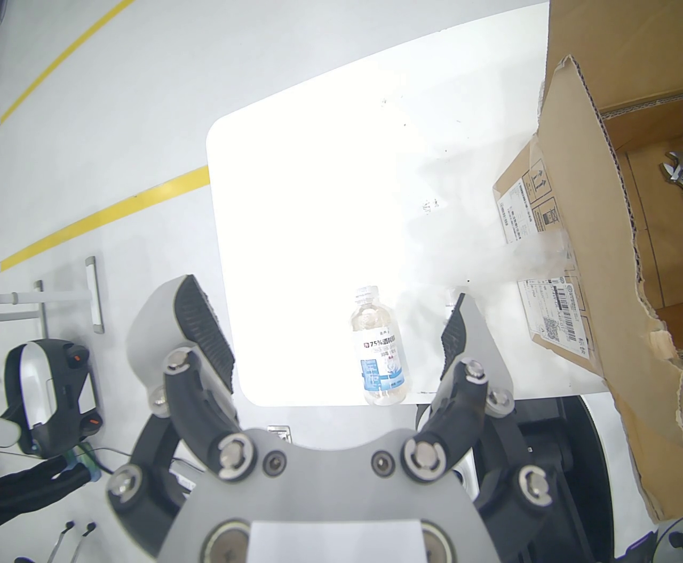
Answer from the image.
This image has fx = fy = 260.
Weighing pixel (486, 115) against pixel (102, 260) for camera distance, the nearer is pixel (486, 115).
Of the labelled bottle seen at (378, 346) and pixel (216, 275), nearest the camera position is the labelled bottle seen at (378, 346).
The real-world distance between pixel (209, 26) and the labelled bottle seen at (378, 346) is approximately one hundred ninety-four centimetres.
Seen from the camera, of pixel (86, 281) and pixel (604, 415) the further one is pixel (86, 281).
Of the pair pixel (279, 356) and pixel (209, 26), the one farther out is pixel (209, 26).
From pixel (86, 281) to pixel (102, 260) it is twenty-one centimetres.
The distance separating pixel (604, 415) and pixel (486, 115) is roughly seventy-four centimetres.
